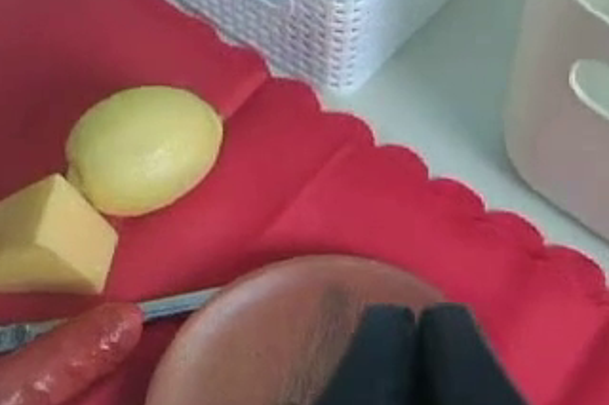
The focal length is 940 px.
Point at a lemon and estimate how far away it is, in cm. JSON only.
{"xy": [141, 149], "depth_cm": 42.0}
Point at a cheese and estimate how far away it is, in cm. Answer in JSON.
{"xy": [40, 240], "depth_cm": 39.3}
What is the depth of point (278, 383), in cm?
40.3
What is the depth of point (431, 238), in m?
0.46
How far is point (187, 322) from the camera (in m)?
0.41
